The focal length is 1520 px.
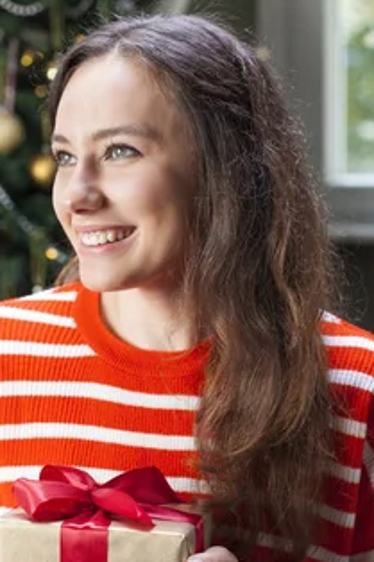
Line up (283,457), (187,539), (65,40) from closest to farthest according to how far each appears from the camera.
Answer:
(187,539)
(283,457)
(65,40)

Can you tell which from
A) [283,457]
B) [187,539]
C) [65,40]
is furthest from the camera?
[65,40]

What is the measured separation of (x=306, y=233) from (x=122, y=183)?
0.21 meters

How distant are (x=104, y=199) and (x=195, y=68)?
0.15 metres

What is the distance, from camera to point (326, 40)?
3178mm

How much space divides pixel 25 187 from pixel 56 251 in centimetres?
14

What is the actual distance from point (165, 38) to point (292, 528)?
46 cm

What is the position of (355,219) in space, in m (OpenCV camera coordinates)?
(0.34, -0.13, 3.11)

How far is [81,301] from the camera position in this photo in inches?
58.4

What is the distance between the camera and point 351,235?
121 inches

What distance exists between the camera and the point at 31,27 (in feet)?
8.97

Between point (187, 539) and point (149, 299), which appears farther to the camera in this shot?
point (149, 299)

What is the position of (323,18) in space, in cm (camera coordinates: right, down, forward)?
(28, -55, 317)

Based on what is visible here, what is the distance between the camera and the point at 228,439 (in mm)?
1357

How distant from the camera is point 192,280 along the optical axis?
1380mm

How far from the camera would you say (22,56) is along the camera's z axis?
107 inches

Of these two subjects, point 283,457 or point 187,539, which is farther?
point 283,457

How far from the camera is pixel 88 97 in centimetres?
134

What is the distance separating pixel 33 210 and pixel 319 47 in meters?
0.80

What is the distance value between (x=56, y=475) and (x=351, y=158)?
6.68ft

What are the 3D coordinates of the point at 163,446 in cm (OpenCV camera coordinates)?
(-2, 15, 140)

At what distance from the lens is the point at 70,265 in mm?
1626

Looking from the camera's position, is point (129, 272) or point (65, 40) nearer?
point (129, 272)
